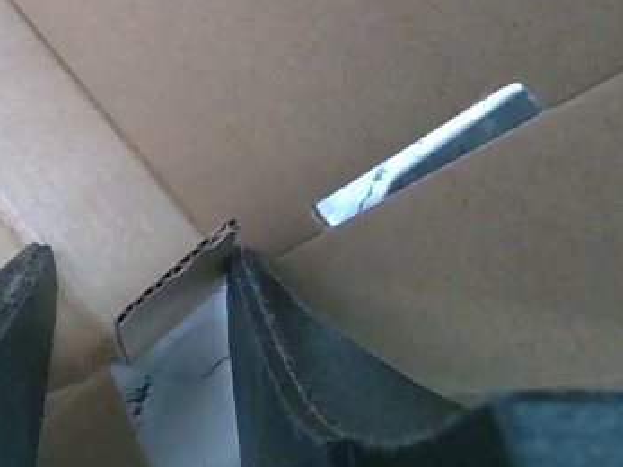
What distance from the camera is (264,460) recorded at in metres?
0.090

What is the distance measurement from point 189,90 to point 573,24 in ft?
0.234

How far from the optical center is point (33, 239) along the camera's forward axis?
0.147 meters

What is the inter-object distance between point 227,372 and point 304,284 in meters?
0.030

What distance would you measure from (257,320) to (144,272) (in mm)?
55

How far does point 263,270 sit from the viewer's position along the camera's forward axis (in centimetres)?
13.0

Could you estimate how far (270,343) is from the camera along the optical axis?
9.7cm

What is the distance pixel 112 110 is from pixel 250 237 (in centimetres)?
4.0

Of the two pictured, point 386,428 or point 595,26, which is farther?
point 595,26

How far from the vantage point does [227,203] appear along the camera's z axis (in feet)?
0.508

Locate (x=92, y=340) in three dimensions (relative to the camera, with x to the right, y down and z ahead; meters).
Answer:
(-0.042, 0.021, 0.147)

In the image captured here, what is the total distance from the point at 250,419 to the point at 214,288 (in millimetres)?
57

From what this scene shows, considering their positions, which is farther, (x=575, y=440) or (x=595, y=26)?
(x=595, y=26)

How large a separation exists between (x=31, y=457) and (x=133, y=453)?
0.033m

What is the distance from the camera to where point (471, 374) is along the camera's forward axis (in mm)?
125

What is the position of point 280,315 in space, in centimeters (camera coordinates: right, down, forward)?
(-0.5, 1.1, 10.8)

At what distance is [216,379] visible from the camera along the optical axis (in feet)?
0.513

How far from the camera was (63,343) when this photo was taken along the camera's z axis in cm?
14.4

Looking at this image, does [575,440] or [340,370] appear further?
[340,370]

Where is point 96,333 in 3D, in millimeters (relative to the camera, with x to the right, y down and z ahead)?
(-42, 19, 148)

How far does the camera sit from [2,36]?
0.512 feet
